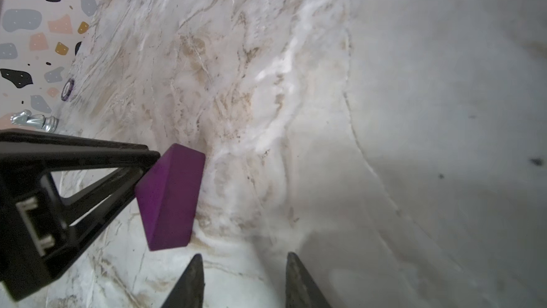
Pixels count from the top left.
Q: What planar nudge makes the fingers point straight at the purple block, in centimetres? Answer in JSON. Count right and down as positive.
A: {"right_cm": -5, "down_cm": -1}
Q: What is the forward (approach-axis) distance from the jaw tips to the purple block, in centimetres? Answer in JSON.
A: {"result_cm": 4}
